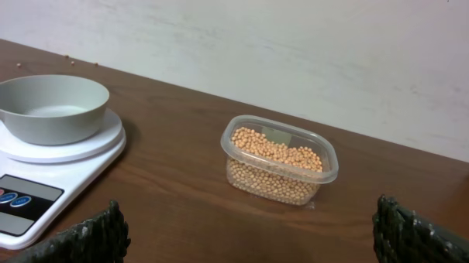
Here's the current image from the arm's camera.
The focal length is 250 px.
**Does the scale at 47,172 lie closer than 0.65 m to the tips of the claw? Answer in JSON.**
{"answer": true}

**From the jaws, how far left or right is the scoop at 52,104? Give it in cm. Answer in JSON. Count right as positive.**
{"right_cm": -26.9}

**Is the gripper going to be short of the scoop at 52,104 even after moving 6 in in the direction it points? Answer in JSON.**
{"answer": true}

